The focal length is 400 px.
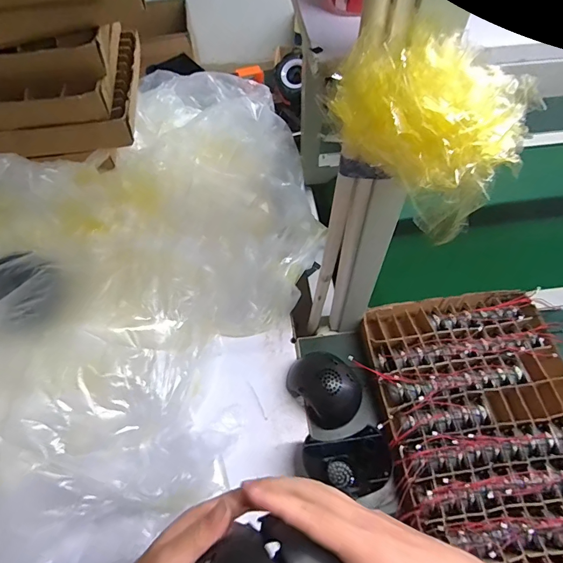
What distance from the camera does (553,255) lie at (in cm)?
101.7

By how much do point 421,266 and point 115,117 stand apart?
89.8 cm

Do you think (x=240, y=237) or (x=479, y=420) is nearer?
(x=479, y=420)

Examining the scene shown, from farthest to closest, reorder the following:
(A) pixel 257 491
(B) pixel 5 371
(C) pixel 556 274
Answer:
(C) pixel 556 274
(B) pixel 5 371
(A) pixel 257 491

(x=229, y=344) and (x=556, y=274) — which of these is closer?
(x=229, y=344)

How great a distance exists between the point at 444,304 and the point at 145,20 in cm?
192.7

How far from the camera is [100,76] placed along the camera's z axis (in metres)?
0.623

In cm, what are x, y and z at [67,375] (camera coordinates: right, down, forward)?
(-27.5, 12.1, 50.7)

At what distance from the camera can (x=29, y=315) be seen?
0.546 meters

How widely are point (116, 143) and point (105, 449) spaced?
0.502m

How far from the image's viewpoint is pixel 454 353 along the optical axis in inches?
26.80

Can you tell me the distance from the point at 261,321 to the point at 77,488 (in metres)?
0.362

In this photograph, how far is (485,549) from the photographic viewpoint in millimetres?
539

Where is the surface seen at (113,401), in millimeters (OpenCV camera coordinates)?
(-221, 159, 521)

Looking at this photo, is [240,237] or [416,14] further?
[240,237]

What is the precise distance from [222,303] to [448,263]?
740 mm

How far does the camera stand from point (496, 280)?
3.609 ft

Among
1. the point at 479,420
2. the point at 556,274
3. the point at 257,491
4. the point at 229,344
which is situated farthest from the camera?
the point at 556,274

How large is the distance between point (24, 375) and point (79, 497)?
0.174 m

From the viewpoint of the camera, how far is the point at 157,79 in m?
0.993

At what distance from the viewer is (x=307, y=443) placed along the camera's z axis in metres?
0.594

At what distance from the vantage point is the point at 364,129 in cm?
30.6

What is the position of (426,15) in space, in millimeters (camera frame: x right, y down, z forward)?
(101, -187, 277)
